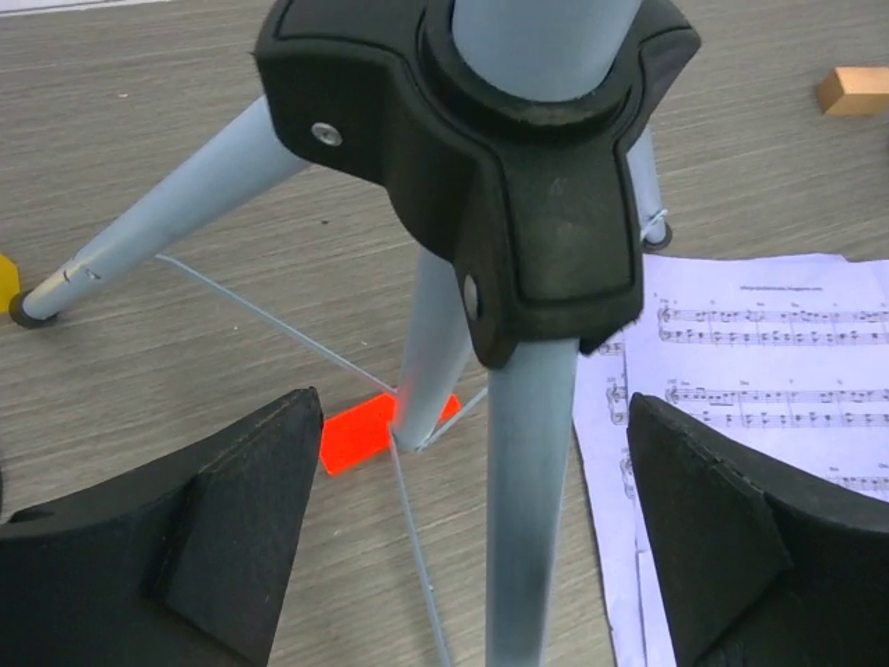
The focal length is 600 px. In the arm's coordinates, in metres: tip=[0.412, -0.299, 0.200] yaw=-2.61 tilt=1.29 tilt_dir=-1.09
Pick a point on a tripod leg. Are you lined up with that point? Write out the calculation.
Tripod leg: at (529, 388)
Spot straight below the gripper: (470, 409)
Error right in the image ≈ -0.001 m
Error up in the image ≈ -0.016 m, ignoring height (the point only appears above the landing spot because of the viewpoint)
Image right, in the arm's axes = (cos(yaw), sin(yaw)) = (cos(-2.61), sin(-2.61)) = (-0.862, -0.507)
Image up, in the arm's axes = (-sin(yaw), cos(yaw)) = (0.507, -0.862)
Move = error right × image right + error up × image up = -0.001 × (-0.862, -0.507) + (-0.016) × (0.507, -0.862) = (-0.007, 0.014) m
Goal = tip + move = (0.412, -0.299) + (-0.007, 0.014) = (0.405, -0.285) m
Length of the move = √((-0.007)² + 0.014²) = 0.016 m
Lined up (within 0.02 m)? 0.016 < 0.02, so yes
